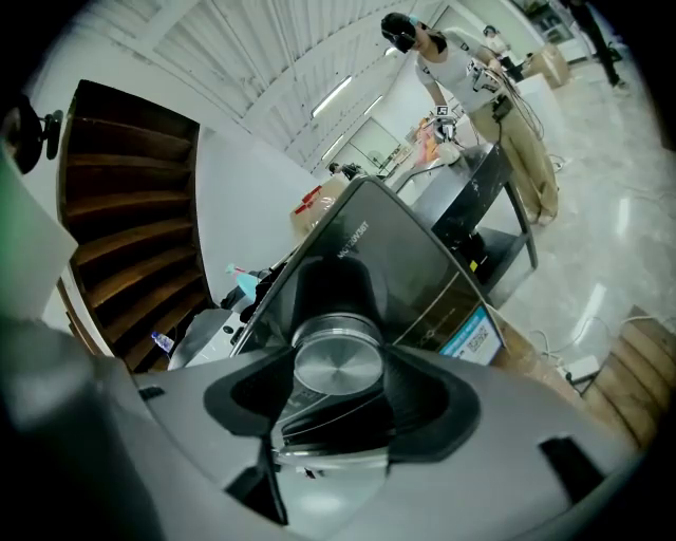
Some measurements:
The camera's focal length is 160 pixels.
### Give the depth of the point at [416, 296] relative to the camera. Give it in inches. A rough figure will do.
4

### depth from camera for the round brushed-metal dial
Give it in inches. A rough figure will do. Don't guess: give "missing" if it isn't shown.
4

